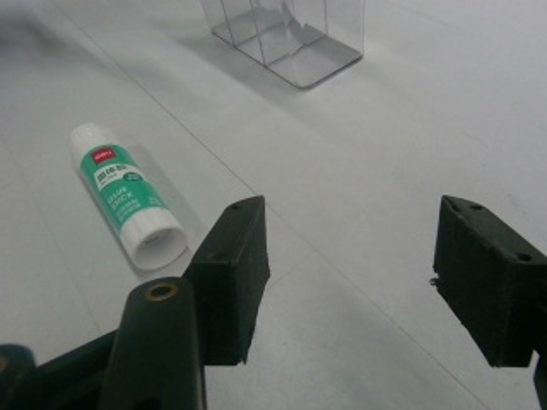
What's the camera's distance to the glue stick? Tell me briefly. The camera is 157 mm from the glue stick.
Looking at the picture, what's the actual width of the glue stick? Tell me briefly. It measures about 23 mm.
